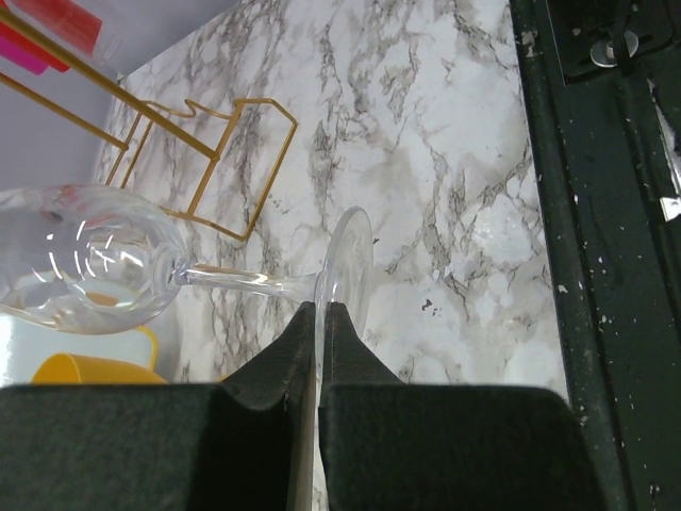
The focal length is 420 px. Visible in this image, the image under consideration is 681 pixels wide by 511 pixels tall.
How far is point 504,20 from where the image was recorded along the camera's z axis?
375mm

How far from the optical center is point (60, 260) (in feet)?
0.521

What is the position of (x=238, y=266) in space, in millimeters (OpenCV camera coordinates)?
(-118, 7, 469)

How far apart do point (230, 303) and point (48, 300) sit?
11.82 inches

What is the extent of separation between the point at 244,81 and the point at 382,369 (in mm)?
577

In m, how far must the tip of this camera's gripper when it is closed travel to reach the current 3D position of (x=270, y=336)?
0.278

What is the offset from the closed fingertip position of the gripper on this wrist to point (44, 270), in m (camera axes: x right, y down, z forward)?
(-0.108, -0.015, 0.009)

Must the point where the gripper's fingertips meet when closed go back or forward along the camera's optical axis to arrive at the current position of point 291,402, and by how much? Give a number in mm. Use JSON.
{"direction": "back", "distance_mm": 80}

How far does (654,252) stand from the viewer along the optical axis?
0.263m

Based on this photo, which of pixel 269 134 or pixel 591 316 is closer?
pixel 591 316

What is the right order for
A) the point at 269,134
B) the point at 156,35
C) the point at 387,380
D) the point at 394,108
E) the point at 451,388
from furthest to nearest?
the point at 156,35 → the point at 269,134 → the point at 394,108 → the point at 387,380 → the point at 451,388

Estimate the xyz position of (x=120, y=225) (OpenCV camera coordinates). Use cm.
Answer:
(-9.2, -1.5, 17.0)

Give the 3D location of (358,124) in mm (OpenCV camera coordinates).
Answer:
(15, -143, 435)

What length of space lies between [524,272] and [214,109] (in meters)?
0.488

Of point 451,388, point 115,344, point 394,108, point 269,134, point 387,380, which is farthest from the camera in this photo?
point 269,134

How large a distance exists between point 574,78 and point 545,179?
86 mm

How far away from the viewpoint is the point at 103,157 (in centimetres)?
75.9

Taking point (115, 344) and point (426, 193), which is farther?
point (115, 344)

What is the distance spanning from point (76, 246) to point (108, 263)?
0.52 inches

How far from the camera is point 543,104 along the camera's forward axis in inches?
13.12

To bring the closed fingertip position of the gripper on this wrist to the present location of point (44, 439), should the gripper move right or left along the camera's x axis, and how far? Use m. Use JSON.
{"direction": "left", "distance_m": 0.016}

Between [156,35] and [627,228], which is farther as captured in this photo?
[156,35]

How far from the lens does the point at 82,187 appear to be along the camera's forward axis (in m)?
0.179

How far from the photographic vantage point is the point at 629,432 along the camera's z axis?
0.803 feet

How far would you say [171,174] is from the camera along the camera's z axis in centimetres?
60.8

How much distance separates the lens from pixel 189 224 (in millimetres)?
545

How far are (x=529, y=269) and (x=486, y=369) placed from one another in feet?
0.257
